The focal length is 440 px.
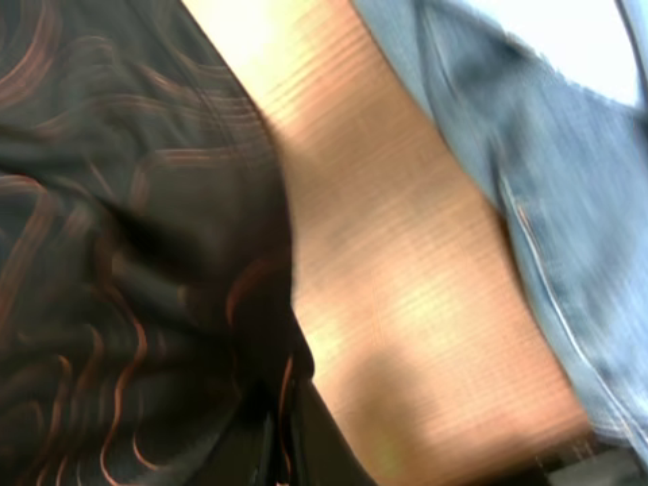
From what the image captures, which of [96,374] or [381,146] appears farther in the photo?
[96,374]

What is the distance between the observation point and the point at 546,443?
29.4 centimetres

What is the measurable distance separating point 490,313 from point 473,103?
4.78 inches

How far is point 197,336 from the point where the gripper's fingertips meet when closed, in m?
0.176

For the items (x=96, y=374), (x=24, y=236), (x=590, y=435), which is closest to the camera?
(x=24, y=236)

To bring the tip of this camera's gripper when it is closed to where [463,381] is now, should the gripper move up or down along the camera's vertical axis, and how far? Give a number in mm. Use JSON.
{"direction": "down", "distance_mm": 49}

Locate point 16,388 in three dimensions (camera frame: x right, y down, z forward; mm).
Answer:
(-201, 95, 267)

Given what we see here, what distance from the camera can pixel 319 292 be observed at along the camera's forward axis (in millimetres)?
246

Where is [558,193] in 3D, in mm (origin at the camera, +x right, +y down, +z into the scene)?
(99, -21, 197)

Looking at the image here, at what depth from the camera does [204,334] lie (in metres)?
0.256

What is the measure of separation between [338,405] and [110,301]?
15.3 centimetres

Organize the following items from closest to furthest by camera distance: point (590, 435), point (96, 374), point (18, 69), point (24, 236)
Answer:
point (18, 69)
point (24, 236)
point (96, 374)
point (590, 435)

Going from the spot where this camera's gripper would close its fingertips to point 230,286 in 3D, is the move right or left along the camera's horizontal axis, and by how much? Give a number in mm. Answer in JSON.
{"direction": "left", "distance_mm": 44}

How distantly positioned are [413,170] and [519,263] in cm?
6.8

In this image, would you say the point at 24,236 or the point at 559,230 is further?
the point at 24,236

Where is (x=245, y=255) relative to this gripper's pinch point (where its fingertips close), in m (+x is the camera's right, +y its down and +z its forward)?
(-0.034, -0.027, 0.142)

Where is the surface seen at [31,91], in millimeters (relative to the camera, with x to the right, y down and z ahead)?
(-144, -75, 201)

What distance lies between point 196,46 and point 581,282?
0.209 meters

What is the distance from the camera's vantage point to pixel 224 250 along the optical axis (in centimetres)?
23.3

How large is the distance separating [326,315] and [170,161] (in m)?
0.120

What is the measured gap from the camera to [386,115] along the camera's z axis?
21.2 cm

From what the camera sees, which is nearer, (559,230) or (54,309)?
(559,230)

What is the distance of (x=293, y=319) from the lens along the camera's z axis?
0.254 m

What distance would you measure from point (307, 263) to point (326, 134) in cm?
7.0

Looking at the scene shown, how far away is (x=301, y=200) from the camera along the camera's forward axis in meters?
0.226

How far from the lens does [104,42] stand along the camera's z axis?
0.633 feet

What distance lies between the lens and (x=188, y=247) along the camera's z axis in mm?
232
